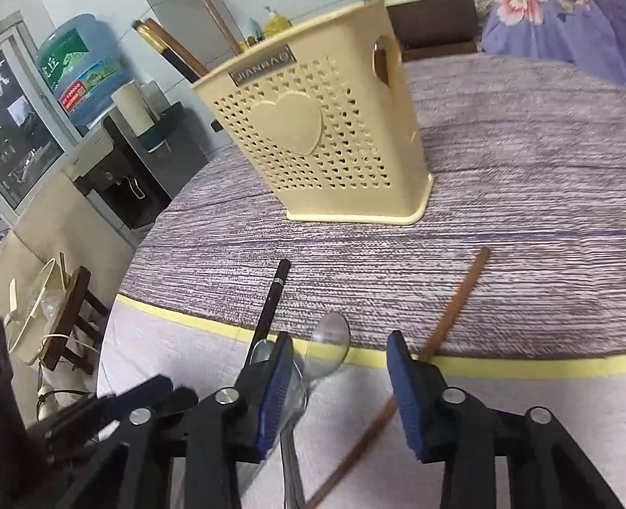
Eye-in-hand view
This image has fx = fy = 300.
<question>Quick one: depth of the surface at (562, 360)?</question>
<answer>106 mm</answer>
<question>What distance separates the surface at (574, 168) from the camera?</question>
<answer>167 mm</answer>
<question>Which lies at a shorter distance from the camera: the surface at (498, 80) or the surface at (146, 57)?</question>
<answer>the surface at (498, 80)</answer>
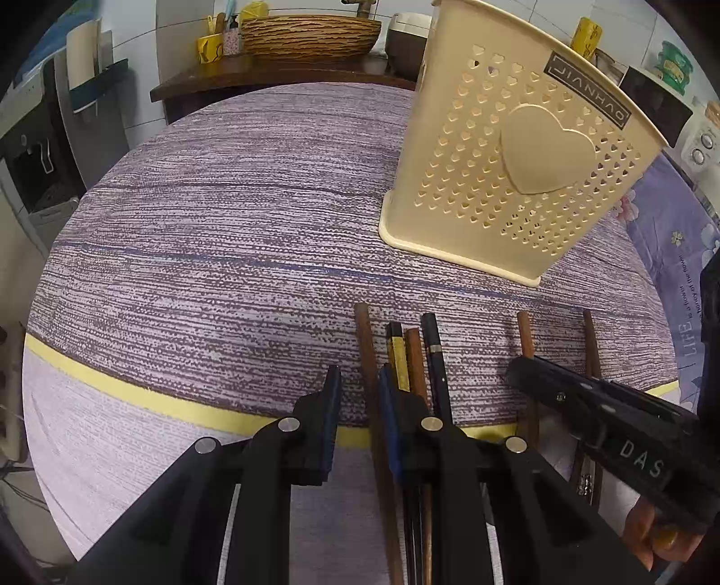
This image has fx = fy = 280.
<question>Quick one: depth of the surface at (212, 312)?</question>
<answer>135 mm</answer>
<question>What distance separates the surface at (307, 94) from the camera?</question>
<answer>317 mm</answer>
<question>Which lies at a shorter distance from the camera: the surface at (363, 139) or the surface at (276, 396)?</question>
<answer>the surface at (276, 396)</answer>
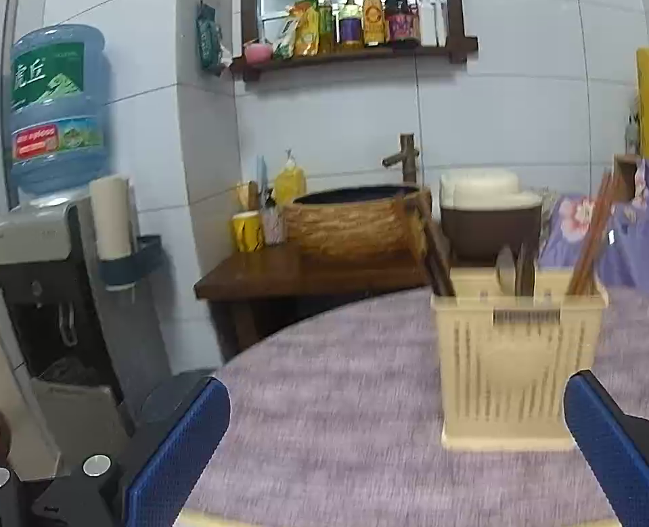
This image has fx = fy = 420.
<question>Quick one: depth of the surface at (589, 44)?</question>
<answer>1051 mm</answer>
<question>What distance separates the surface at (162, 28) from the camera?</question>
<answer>860 mm</answer>
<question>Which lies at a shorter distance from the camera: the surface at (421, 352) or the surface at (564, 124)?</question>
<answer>the surface at (421, 352)</answer>
